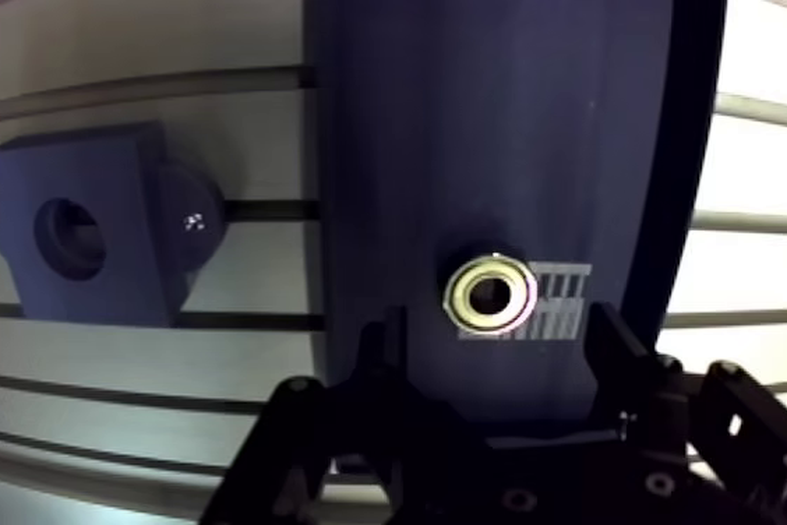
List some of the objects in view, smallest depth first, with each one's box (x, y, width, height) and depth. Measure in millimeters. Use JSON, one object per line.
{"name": "dark blue tray", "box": [307, 0, 417, 423], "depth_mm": 177}
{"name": "gold metal ring", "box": [442, 253, 95, 82], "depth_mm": 194}

